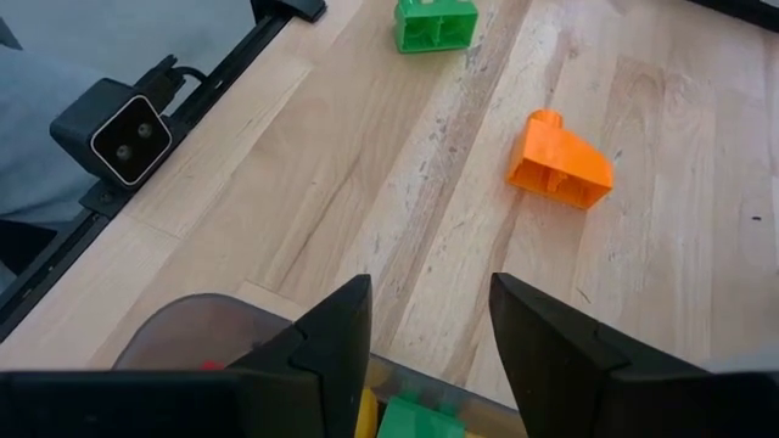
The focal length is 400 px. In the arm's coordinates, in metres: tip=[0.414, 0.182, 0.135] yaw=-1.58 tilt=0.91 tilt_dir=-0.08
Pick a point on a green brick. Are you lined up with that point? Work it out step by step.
Green brick: pixel (433, 24)
Where the gripper would land if lowered straight down: (389, 374)
Gap right in the image: about 0.031 m
Gap up in the image: about 0.262 m
Image right, in the arm's axes = (cos(yaw), sin(yaw)) = (cos(-1.58), sin(-1.58)) = (-0.009, -1.000)
Image up, in the arm's axes = (-sin(yaw), cos(yaw)) = (1.000, -0.009)
Move = gap right * image right + gap up * image up = 0.031 * (-0.009, -1.000) + 0.262 * (1.000, -0.009) = (0.262, -0.033) m
New position = tip + move = (0.414, 0.182) + (0.262, -0.033) = (0.676, 0.149) m
Length of the move = sqrt(0.262^2 + (-0.033)^2) = 0.264 m
Lined up (within 0.02 m)? 0.264 >= 0.02, so no
